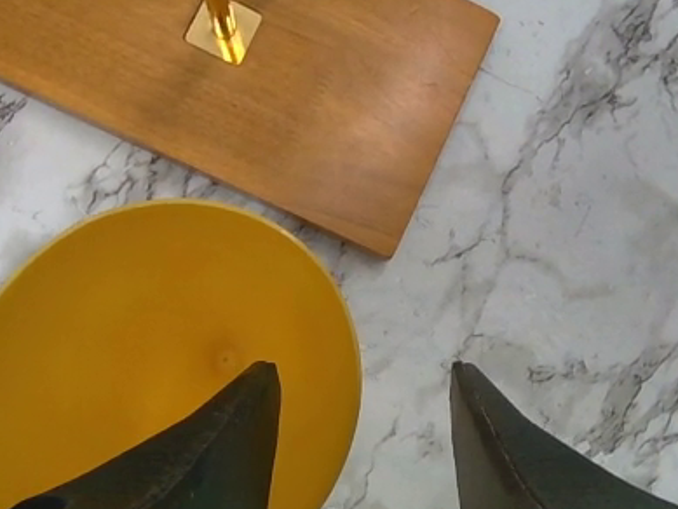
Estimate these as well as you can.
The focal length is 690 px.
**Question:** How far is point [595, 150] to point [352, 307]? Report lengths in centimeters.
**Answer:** Just about 14.0cm.

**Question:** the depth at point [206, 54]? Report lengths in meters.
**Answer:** That's 0.298m.

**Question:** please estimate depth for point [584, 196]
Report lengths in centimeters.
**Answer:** Its depth is about 32.2cm.

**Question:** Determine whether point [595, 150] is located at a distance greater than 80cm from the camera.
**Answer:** no

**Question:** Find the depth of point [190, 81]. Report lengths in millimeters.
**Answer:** Its depth is about 296mm.

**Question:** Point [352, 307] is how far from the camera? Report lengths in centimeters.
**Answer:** About 31.3cm.

